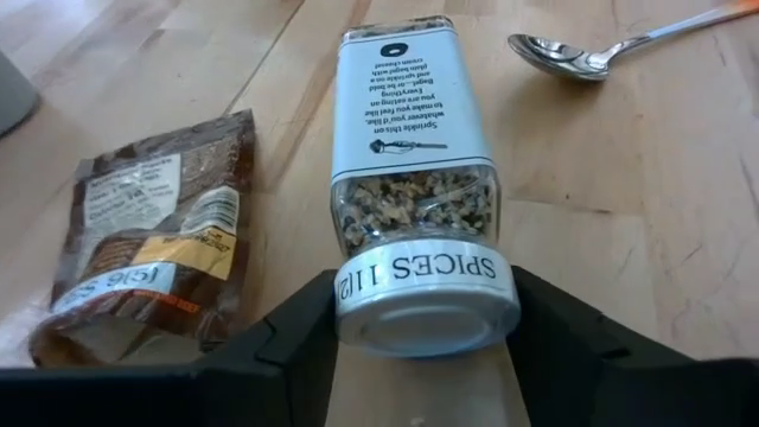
1. Estimate the distance from the camera to the brown snack packet at x=148, y=284.
a: 0.06 m b: 0.04 m c: 0.03 m d: 0.09 m
d: 0.09 m
2. Is the spice jar at x=428, y=303 small enough across to fit a 0.02 m opening?
a: No b: Yes
a: No
3. Using depth, how far is the brown snack packet at x=148, y=284 from the spice jar at x=428, y=303?
a: 0.12 m b: 0.07 m c: 0.20 m
b: 0.07 m
4. Camera-to-spice jar at x=428, y=303 range?
a: 0.08 m b: 0.04 m
a: 0.08 m
